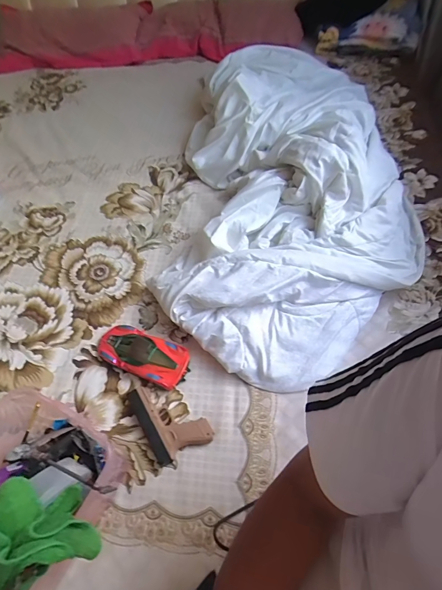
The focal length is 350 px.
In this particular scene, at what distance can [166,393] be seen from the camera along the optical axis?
64.9cm

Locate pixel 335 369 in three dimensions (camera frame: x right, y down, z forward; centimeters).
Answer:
(20.7, 13.4, 63.2)

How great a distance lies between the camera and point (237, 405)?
2.049 feet

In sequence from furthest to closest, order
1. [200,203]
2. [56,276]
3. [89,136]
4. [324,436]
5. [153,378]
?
[89,136]
[200,203]
[56,276]
[153,378]
[324,436]

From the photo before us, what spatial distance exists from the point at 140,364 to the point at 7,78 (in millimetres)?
1257

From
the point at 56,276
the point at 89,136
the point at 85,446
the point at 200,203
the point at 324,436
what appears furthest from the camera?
the point at 89,136

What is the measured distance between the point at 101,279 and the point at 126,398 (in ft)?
0.95

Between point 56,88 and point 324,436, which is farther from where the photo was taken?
point 56,88

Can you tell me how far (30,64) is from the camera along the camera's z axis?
50.03 inches

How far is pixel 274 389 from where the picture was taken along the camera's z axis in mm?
633

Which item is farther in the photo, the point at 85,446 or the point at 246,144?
the point at 246,144

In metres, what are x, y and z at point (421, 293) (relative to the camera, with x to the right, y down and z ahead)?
(0.403, -0.003, 0.700)

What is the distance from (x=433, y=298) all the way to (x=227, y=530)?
563 mm

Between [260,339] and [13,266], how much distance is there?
622mm

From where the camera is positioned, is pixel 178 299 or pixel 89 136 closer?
pixel 178 299

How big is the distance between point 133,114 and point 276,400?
3.481 ft

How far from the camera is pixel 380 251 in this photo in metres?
0.69

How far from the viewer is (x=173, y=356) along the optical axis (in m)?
0.66

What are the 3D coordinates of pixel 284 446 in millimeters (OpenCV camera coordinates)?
(106, 255, 586)

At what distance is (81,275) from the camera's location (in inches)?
31.86

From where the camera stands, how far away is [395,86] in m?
1.01

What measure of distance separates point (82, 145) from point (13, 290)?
49.4 centimetres

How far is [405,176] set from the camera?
0.85 metres
